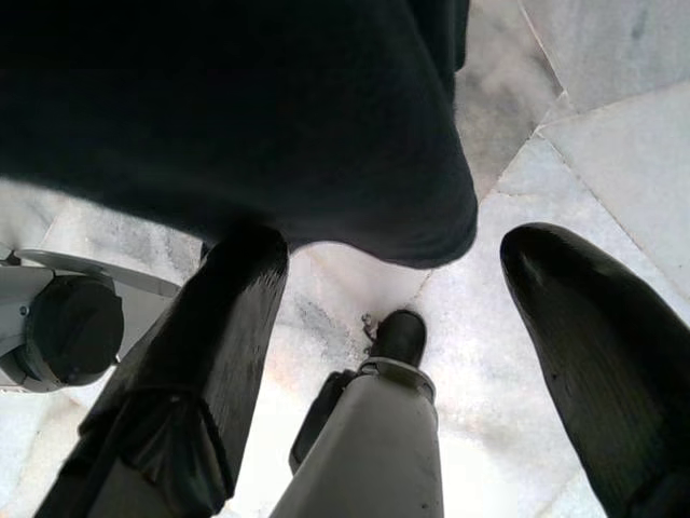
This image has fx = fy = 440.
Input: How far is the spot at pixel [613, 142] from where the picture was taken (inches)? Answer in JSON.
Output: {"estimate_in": 21.9}
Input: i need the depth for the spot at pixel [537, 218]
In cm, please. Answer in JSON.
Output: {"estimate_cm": 57.3}
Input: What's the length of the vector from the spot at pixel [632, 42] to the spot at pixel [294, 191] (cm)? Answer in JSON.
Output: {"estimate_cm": 64.3}
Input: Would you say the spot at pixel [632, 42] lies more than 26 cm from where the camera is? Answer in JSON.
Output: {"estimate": true}
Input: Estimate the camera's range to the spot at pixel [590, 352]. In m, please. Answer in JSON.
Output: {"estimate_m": 0.069}
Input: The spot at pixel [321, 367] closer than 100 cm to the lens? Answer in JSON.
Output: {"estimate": true}
